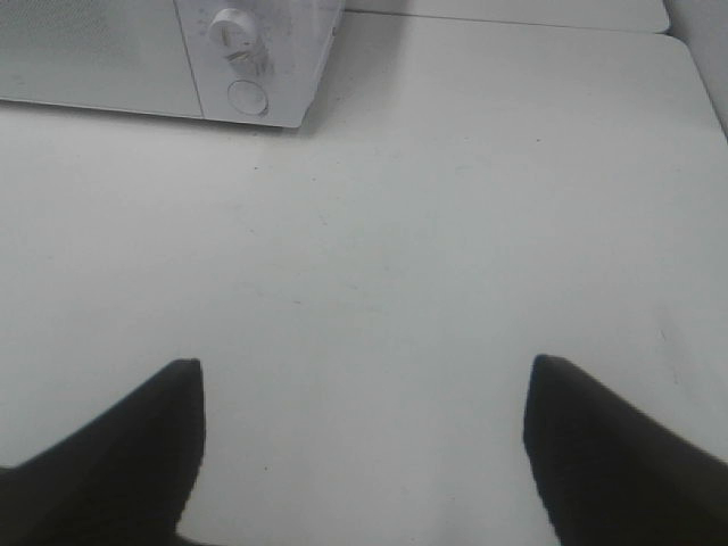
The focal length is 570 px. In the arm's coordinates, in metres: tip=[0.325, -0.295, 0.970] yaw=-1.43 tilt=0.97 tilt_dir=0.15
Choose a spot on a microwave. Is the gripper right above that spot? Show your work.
Microwave: at (241, 61)
Going straight down, the gripper lands: below the image
Gap right in the image ≈ -0.096 m
Gap up in the image ≈ 0.360 m
Image right, in the arm's axes = (cos(yaw), sin(yaw)) = (cos(-1.43), sin(-1.43)) = (0.140, -0.990)
Image up, in the arm's axes = (-sin(yaw), cos(yaw)) = (0.990, 0.140)
Move = gap right * image right + gap up * image up = -0.096 * (0.140, -0.990) + 0.360 * (0.990, 0.140) = (0.343, 0.145) m
Target = tip + move = (0.325, -0.295) + (0.343, 0.145) = (0.668, -0.150) m
Length of the move = sqrt(0.343^2 + 0.145^2) = 0.372 m
Lined up (within 0.02 m)? 0.372 >= 0.02, so no
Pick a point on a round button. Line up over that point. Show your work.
Round button: at (248, 99)
Going straight down, the gripper lands: below the image
Gap right in the image ≈ -0.096 m
Gap up in the image ≈ 0.357 m
Image right, in the arm's axes = (cos(yaw), sin(yaw)) = (cos(-1.43), sin(-1.43)) = (0.140, -0.990)
Image up, in the arm's axes = (-sin(yaw), cos(yaw)) = (0.990, 0.140)
Move = gap right * image right + gap up * image up = -0.096 * (0.140, -0.990) + 0.357 * (0.990, 0.140) = (0.340, 0.145) m
Target = tip + move = (0.325, -0.295) + (0.340, 0.145) = (0.665, -0.150) m
Length of the move = sqrt(0.340^2 + 0.145^2) = 0.370 m
Lined up before moving (within 0.02 m)? 0.370 >= 0.02, so no
